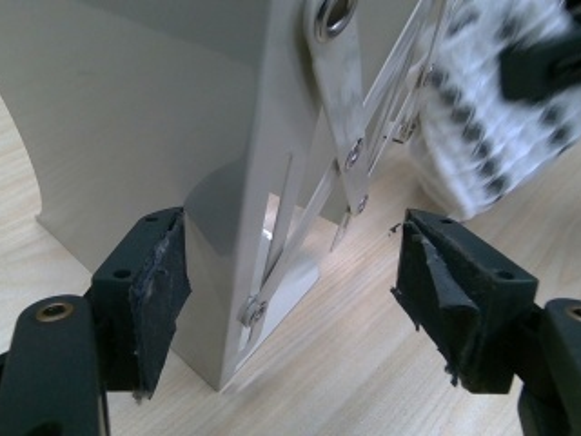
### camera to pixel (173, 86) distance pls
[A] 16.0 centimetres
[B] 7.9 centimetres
B

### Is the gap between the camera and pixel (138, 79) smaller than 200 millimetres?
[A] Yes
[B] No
A

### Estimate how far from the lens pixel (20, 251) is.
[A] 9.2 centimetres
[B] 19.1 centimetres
B

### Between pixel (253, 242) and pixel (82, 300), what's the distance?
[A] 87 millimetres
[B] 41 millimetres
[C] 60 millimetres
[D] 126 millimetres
B

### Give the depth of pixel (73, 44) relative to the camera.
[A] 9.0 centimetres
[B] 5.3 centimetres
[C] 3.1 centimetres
A

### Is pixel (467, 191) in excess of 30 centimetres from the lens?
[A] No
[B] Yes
A

